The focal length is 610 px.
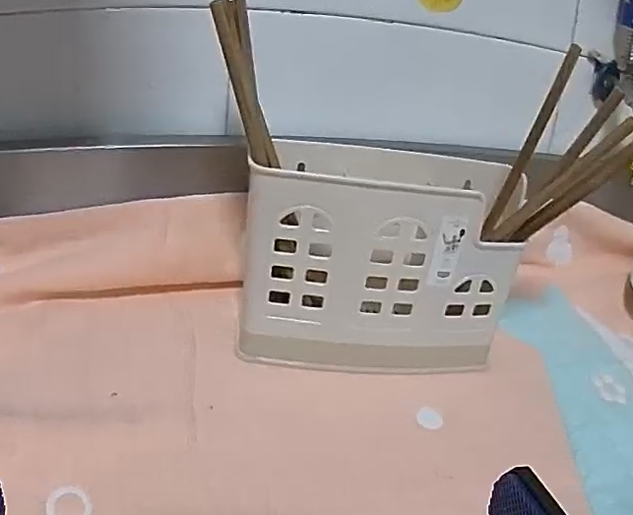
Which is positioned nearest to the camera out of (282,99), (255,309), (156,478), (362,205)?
(156,478)

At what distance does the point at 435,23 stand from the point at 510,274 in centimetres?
23.5

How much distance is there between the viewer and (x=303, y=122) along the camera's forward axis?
51.4cm

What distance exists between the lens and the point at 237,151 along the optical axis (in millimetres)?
482

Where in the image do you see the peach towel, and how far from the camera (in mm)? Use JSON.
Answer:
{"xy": [240, 454], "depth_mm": 341}

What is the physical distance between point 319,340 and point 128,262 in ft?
0.545

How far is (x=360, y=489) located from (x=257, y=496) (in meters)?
0.060

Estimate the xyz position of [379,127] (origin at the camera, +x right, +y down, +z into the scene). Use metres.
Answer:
(0.058, -0.116, 0.535)

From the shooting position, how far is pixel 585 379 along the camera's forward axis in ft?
1.494

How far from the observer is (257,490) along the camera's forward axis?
31.9 centimetres

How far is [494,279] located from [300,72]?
231 millimetres

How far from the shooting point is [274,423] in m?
0.369

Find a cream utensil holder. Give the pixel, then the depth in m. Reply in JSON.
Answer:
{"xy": [367, 265], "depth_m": 0.390}

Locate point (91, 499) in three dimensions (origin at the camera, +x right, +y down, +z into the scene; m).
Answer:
(-0.120, 0.130, 0.292)

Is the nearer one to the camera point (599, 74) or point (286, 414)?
point (286, 414)

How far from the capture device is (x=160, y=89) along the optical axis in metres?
0.466

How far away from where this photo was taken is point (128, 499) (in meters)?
0.297

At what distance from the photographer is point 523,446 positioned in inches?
14.88

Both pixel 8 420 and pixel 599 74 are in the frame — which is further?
pixel 599 74
